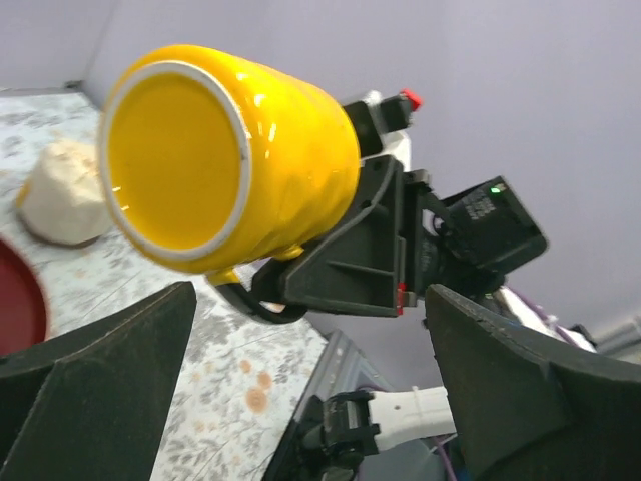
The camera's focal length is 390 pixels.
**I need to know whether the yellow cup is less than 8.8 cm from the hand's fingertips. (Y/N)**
Y.

